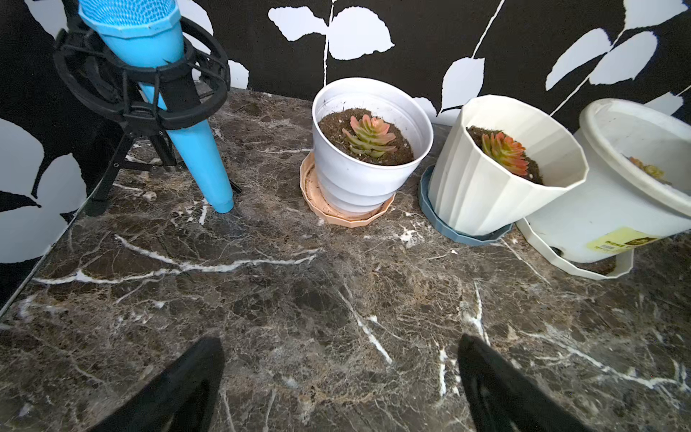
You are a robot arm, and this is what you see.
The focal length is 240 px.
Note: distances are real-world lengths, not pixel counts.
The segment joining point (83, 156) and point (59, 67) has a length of 248 mm.
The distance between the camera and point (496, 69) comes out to 415 mm.
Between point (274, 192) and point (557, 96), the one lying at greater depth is point (557, 96).
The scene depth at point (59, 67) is 143 mm.
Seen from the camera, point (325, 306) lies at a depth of 261 mm.
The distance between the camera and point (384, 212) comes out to 320 mm.
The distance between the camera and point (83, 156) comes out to 321 mm.
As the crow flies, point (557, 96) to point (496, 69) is 134 mm.
